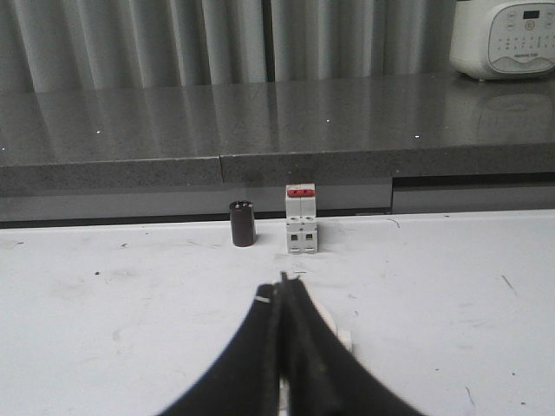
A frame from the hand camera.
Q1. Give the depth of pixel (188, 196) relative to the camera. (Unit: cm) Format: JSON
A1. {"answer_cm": 59.5}

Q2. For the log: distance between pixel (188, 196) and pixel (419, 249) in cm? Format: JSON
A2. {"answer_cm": 31.0}

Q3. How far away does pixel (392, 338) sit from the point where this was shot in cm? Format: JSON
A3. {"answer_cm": 37.0}

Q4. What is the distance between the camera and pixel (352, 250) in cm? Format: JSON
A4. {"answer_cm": 50.6}

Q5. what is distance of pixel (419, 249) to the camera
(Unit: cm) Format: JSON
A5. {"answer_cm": 50.0}

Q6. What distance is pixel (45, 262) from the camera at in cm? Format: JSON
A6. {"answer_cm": 52.9}

